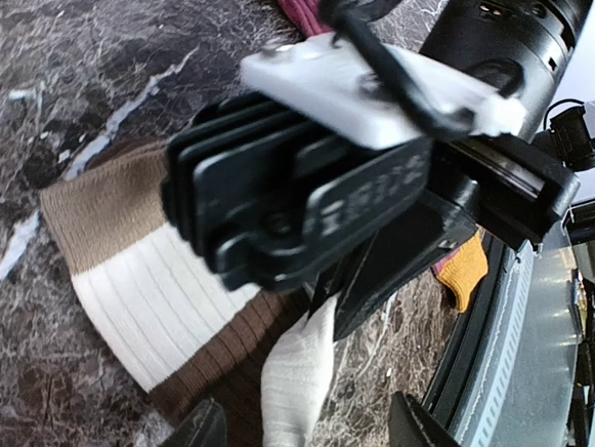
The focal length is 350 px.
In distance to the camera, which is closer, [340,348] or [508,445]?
[340,348]

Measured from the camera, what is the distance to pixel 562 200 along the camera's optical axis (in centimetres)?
7.8

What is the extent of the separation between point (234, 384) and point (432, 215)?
0.097 m

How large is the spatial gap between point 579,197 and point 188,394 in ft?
2.764

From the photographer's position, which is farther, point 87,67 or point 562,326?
point 562,326

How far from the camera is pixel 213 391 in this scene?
122mm

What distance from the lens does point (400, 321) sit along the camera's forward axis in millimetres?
201

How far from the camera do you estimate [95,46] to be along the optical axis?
0.123 meters

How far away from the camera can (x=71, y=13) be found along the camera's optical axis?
4.59 inches

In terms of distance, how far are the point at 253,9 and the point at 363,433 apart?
251 millimetres

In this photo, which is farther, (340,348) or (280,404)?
(340,348)

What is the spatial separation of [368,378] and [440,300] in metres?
0.092

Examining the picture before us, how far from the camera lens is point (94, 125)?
118mm

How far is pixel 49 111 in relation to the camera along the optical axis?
107mm

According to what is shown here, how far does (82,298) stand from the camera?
10.2 centimetres

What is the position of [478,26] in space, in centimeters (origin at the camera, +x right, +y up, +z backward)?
(5.9, 6.5, -9.3)

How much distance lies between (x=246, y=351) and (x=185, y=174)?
10.3 cm

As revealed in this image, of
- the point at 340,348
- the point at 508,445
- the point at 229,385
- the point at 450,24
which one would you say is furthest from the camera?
the point at 508,445

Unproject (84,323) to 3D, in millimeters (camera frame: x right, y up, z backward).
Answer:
(-72, -34, -101)

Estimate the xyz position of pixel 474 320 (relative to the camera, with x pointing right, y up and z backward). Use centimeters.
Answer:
(14.8, -8.0, -26.1)

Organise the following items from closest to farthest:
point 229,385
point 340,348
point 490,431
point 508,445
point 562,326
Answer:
point 229,385
point 340,348
point 490,431
point 508,445
point 562,326

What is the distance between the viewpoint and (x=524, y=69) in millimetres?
89
